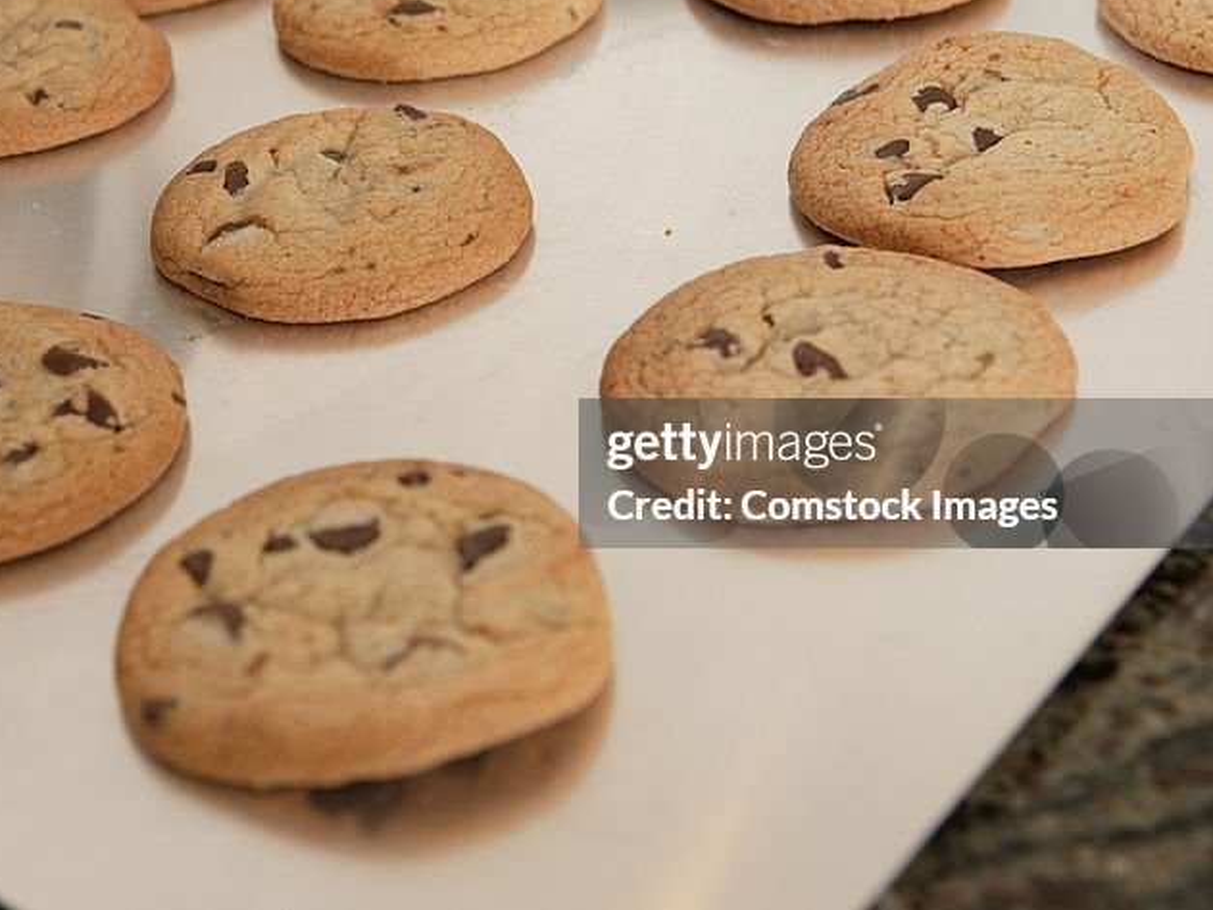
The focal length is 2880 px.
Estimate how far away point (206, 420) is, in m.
0.554
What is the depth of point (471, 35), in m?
0.659
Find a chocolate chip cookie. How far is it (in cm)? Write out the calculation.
Pixel: (364, 630)
Endpoints: (116, 672), (600, 585)
Apparent size = sqrt((600 - 116)**2 + (672 - 585)**2) = 492 px
Actual size ~ 8.2 cm
Distance from the camera = focal length * actual size / apparent size = 2880 * 8.2 / 492 = 48.0 cm
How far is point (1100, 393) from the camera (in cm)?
53.3
